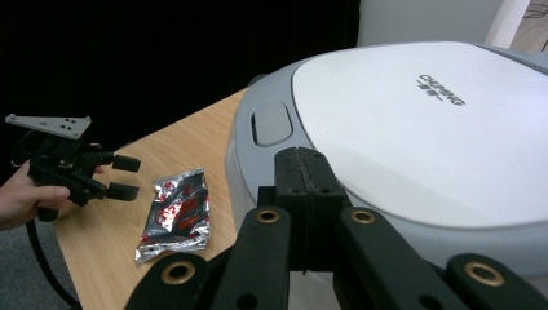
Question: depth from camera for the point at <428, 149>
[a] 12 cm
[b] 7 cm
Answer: a

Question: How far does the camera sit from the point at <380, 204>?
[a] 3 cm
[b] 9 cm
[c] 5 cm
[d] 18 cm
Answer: b

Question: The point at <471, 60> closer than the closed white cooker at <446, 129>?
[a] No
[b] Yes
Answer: a

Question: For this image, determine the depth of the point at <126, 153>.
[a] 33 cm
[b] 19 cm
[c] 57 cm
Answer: c

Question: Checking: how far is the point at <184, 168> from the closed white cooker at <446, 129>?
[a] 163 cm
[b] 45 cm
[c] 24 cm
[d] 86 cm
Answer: b

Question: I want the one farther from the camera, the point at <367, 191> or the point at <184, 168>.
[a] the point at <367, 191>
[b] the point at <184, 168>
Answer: b

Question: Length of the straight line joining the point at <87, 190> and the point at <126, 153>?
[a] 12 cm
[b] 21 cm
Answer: b

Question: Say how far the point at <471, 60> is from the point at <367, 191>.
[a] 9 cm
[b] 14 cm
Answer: b

